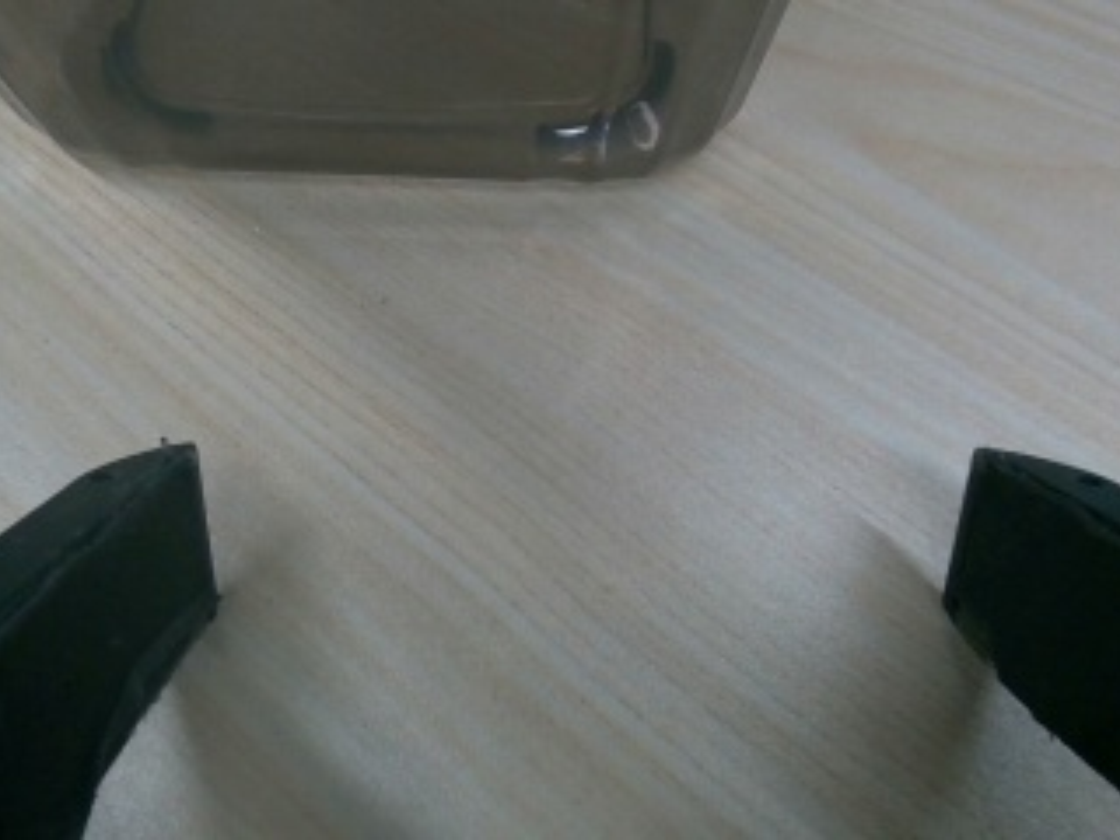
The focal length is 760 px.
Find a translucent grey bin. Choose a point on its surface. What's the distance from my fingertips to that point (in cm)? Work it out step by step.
Where the fingertips would meet: pixel (570, 463), depth ≈ 11.2 cm
Translucent grey bin: pixel (477, 89), depth ≈ 14.0 cm
Forward = object depth - fingertip depth = 14.0 - 11.2 = 2.8 cm
Right of the fingertips ≈ -1.5 cm
Down from the fingertips ≈ -6.7 cm
Distance = √(forward² + right² + down²) = √(2.8² + (-1.5)² + (-6.7)²) = 7.4 cm
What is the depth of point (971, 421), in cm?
11.0
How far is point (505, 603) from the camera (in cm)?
9.8
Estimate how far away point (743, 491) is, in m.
0.105
